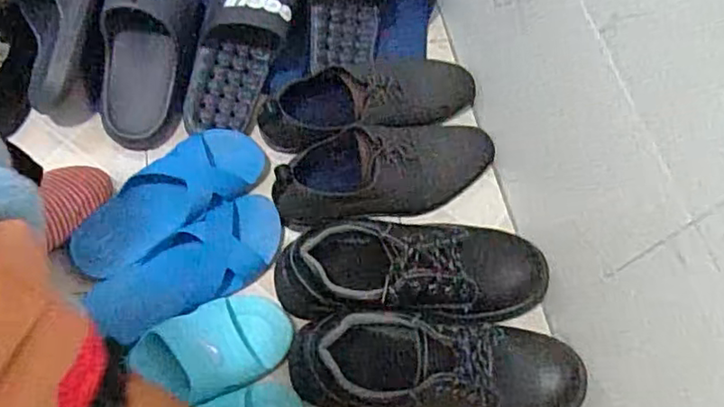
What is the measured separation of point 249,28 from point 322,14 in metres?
0.103

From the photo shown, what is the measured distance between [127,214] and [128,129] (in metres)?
0.119

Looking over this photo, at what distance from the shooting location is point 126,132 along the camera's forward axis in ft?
2.487

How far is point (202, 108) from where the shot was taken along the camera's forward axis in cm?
77.4

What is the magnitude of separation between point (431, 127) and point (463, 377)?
318 mm

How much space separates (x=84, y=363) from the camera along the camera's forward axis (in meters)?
0.391

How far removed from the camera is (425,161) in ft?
2.574

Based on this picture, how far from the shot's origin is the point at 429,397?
60.7cm

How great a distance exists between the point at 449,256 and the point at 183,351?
288 millimetres

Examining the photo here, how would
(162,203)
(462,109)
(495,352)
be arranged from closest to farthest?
(495,352) → (162,203) → (462,109)

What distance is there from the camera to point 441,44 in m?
0.911

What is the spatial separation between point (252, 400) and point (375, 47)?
467 mm

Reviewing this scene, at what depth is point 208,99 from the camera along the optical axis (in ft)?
2.544

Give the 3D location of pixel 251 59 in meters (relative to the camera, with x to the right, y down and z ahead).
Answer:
(-0.145, -0.188, 0.788)

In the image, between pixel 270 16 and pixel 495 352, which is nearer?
pixel 495 352

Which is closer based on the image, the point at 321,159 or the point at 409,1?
the point at 321,159

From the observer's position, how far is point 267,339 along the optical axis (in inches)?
26.88

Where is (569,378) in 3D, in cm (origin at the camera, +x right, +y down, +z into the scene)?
(19.8, 16.7, 65.9)

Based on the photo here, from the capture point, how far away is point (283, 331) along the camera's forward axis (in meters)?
0.693

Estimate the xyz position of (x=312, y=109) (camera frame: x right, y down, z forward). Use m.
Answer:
(-0.059, -0.111, 0.720)

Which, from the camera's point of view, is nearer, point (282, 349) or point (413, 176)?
point (282, 349)

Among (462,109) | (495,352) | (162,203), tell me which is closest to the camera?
(495,352)

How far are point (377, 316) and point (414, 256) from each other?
6.9cm
